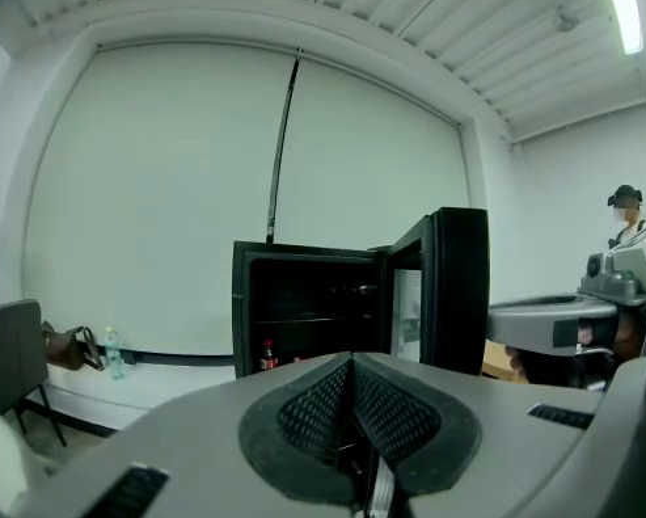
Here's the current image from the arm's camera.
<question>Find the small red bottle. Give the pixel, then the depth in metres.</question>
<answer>(270,356), 0.595 meters</answer>
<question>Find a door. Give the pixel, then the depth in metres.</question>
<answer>(451,289), 0.119 meters</answer>
